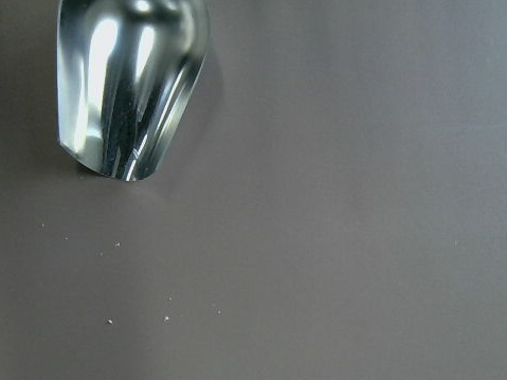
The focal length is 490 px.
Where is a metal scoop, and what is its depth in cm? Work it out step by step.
Position in the image: (131, 41)
Edge pixels: (58, 83), (194, 83)
Size in pixels = 194 - 58 = 136 px
True size ≈ 8.7 cm
Depth = focal length * true size / size in pixels = 490 * 8.7 / 136 = 31.3 cm
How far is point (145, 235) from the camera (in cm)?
35.1
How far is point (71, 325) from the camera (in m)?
0.348
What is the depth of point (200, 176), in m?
0.354
